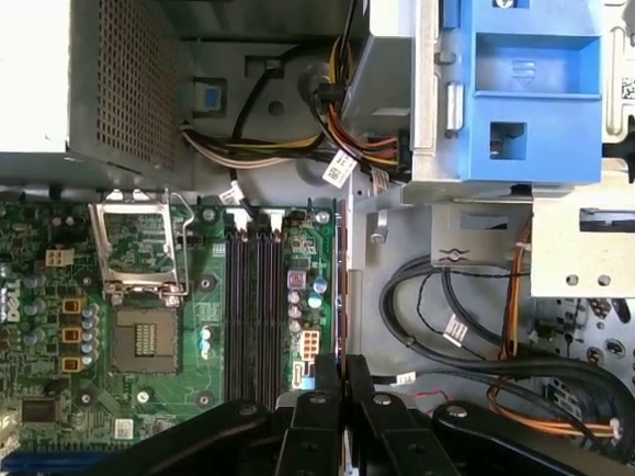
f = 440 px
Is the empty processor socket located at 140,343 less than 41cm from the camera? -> yes
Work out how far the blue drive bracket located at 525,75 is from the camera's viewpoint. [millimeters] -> 129mm
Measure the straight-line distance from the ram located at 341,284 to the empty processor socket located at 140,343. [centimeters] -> 13.3cm
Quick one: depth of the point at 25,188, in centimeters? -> 27.0cm
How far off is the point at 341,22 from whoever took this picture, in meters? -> 0.245m
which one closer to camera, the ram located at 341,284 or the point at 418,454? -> the point at 418,454
